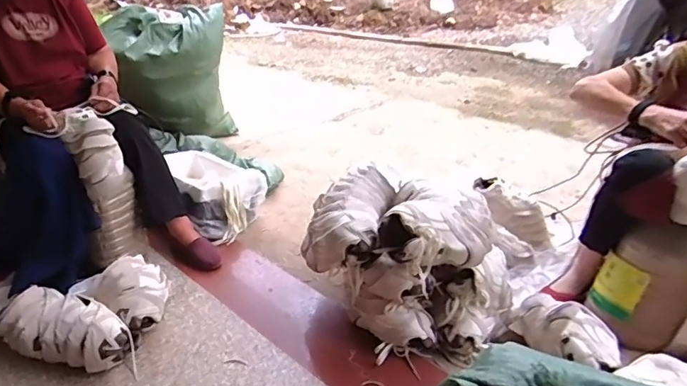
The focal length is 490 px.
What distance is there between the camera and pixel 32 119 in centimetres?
113.0

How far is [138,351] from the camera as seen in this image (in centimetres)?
108.4

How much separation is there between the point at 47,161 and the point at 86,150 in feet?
0.365

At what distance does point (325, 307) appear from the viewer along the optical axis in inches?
47.81

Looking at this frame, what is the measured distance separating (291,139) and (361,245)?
1530 millimetres

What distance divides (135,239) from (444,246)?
2.858ft

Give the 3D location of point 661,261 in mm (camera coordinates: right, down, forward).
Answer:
(730, 169, 1287)

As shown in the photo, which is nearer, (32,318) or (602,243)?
(32,318)

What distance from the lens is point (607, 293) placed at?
1376mm

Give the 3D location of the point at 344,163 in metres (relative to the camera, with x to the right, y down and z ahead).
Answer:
(-0.015, -0.136, 2.376)

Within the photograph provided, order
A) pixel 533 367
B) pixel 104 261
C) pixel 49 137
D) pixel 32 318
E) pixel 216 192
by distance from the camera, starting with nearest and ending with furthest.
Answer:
pixel 533 367, pixel 32 318, pixel 49 137, pixel 104 261, pixel 216 192

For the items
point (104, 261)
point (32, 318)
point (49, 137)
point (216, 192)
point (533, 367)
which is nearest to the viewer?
point (533, 367)

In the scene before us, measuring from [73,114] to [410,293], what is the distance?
97.2 cm

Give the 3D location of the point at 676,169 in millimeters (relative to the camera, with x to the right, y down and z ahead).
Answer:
(723, -44, 1243)

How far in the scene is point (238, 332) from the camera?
116.4 cm

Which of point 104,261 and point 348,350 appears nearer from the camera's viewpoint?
point 348,350

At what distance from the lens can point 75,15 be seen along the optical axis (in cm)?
137.8

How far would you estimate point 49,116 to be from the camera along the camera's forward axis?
116.3 cm

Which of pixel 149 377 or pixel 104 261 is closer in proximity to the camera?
pixel 149 377

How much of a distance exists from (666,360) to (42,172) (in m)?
1.459

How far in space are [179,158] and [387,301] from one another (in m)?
1.070

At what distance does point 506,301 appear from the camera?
1.187 metres

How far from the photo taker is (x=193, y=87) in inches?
83.46
